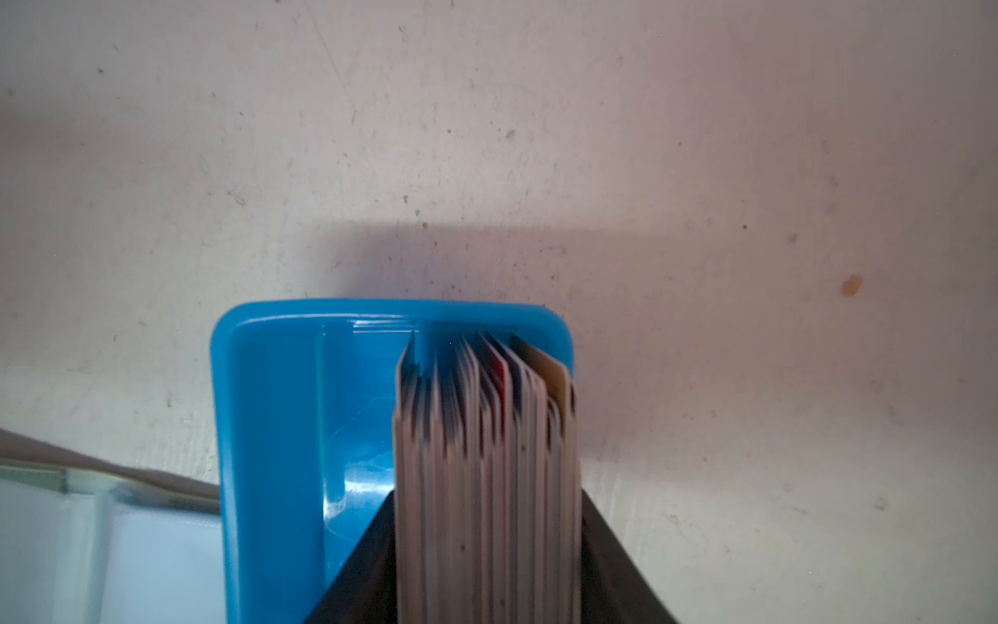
- the bright blue plastic tray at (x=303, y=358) lateral displacement from the gripper axis: 5 cm left
- forward end effector travel left to the bright blue plastic tray: 3 cm
- Cam-frame end effector up/down to face the bright blue plastic tray: Up
